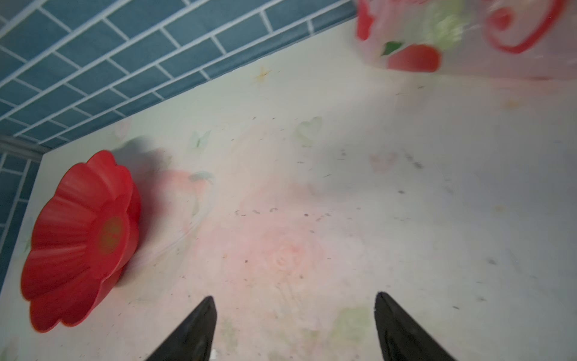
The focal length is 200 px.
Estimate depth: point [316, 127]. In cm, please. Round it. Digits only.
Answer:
28
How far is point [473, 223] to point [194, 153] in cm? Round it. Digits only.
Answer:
38
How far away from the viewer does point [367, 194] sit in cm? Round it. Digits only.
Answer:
23
